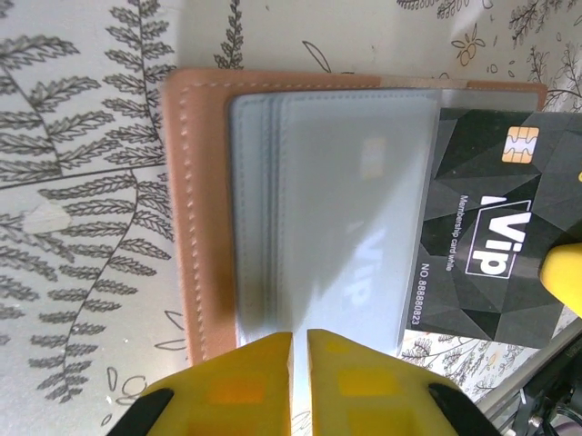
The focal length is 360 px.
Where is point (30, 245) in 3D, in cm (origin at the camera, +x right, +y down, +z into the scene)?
(-4.9, 0.5, 6.6)

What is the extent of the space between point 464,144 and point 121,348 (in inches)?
4.42

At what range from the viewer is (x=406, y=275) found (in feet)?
0.408

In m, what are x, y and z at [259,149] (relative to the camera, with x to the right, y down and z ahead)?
(-0.007, -0.015, 0.077)

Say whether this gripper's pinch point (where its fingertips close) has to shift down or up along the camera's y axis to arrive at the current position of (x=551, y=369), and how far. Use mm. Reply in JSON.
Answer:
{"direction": "down", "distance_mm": 108}

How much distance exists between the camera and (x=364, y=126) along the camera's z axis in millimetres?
90

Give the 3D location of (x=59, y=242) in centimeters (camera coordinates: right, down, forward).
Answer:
(-4.6, 0.5, 6.8)

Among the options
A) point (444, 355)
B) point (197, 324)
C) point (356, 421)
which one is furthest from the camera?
point (444, 355)

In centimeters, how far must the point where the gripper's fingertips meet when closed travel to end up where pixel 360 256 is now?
3.2

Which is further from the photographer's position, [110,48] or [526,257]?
[526,257]

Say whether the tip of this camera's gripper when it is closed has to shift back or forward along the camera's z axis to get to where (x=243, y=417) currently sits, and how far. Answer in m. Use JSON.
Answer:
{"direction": "back", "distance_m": 0.036}

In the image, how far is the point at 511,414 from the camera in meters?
0.318

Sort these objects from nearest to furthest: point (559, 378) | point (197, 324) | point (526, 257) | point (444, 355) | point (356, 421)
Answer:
point (356, 421), point (197, 324), point (526, 257), point (444, 355), point (559, 378)

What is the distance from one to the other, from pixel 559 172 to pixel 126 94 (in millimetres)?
119

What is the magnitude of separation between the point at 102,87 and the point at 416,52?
0.088 meters

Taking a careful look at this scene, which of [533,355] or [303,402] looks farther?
[533,355]

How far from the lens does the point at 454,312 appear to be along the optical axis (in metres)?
0.131

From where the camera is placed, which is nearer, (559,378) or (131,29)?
(131,29)

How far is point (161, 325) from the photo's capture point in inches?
3.40

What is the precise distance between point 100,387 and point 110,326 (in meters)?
0.016

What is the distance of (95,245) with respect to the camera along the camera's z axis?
7.2 cm

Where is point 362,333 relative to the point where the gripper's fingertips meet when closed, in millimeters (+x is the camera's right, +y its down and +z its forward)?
(21, 5, 26)

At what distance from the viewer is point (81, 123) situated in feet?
0.211

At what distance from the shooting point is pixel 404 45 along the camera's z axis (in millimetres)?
103

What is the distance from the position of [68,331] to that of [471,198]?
11.8cm

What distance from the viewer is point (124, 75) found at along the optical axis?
0.066m

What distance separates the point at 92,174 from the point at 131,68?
0.85 inches
